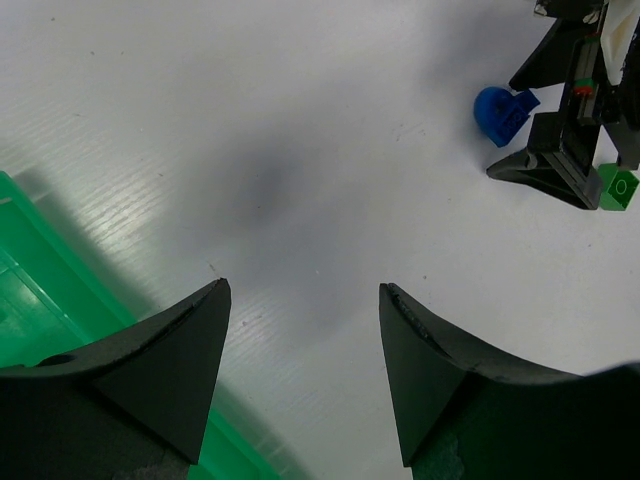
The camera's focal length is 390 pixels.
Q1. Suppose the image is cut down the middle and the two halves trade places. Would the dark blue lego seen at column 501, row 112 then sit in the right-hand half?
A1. no

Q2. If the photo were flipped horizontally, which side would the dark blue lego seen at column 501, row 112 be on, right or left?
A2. left

